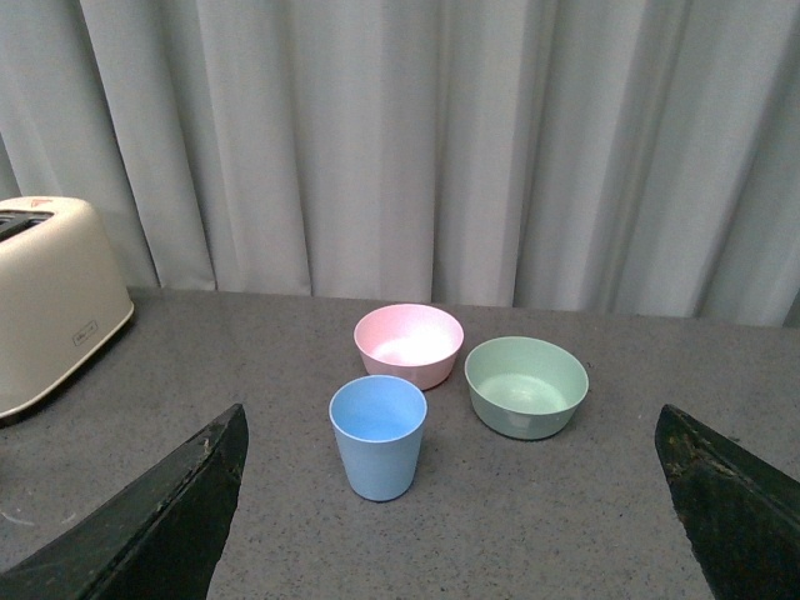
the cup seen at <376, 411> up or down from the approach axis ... down
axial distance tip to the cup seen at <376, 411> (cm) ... 26
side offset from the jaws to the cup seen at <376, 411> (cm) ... left by 3
